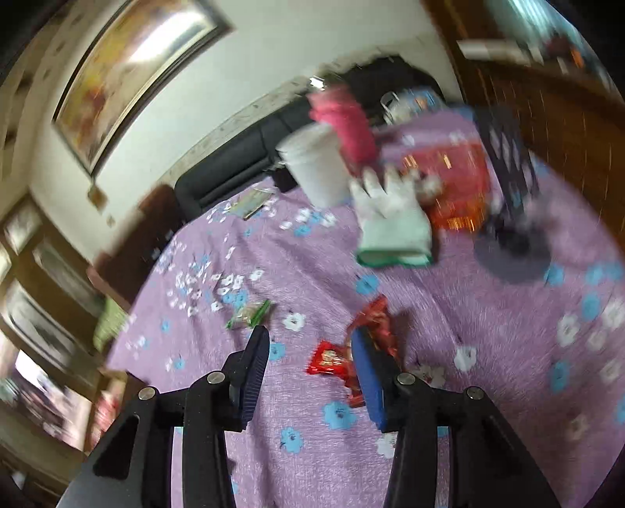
For the small green sweet seen at [250, 314] versus point [433, 98], closer to the camera is the small green sweet seen at [250, 314].
The z-distance from the camera to the white glove seen at [390, 218] is 0.231 m.
In camera coordinates, the red bag seen at [457, 183] has a depth of 0.214 m.
Point [499, 333] appears at a camera distance of 0.129 m.
